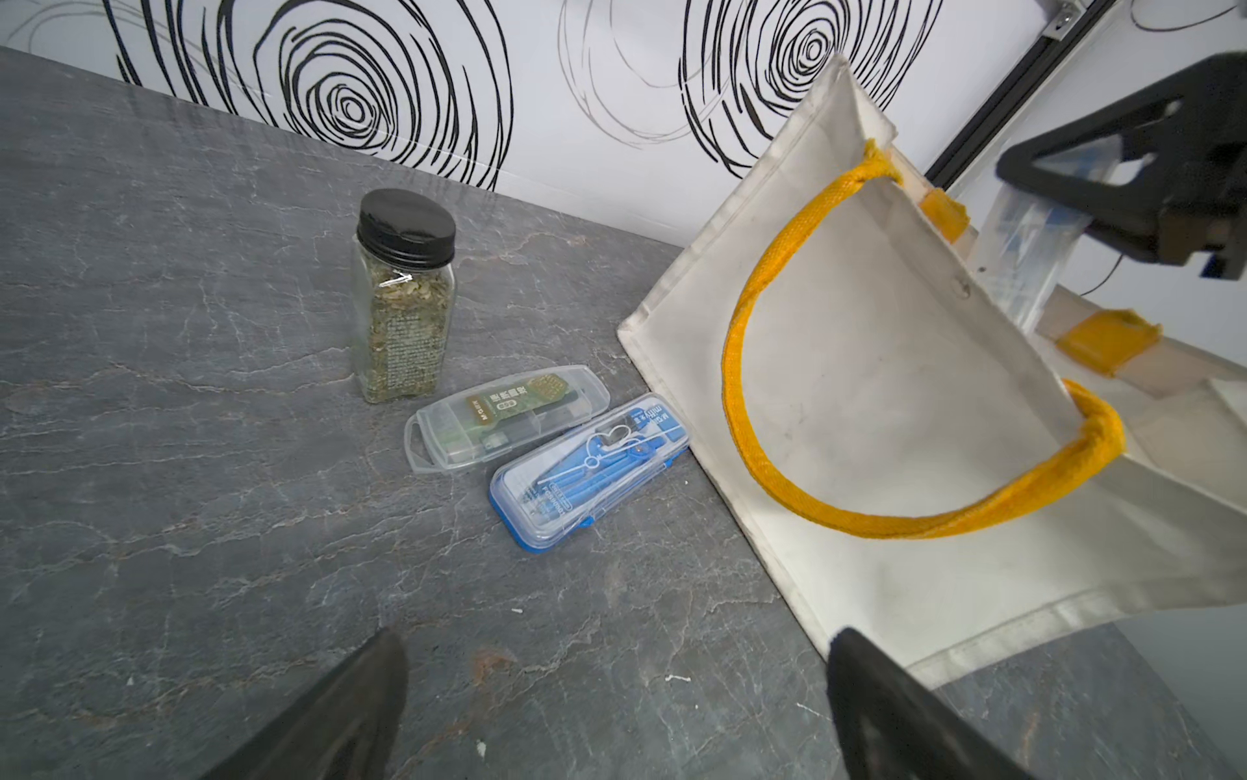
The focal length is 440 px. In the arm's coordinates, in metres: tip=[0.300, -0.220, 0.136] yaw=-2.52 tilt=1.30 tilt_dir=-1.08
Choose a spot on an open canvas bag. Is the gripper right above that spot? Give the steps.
Open canvas bag: at (877, 379)
Where the gripper would land: (482, 753)
Error right in the image ≈ 0.187 m
Error up in the image ≈ 0.175 m
Image right, in the arm's axes = (cos(yaw), sin(yaw)) = (cos(-2.52), sin(-2.52)) = (-0.813, -0.582)
Image up, in the arm's axes = (-sin(yaw), cos(yaw)) = (0.582, -0.813)
Move = error right × image right + error up × image up = 0.187 × (-0.813, -0.582) + 0.175 × (0.582, -0.813) = (-0.050, -0.251) m
Target = tip + move = (0.300, -0.220) + (-0.050, -0.251) = (0.250, -0.471) m
Distance to move = √((-0.050)² + (-0.251)²) = 0.256 m
Lined up (within 0.02 m)? 0.256 ≥ 0.02, so no
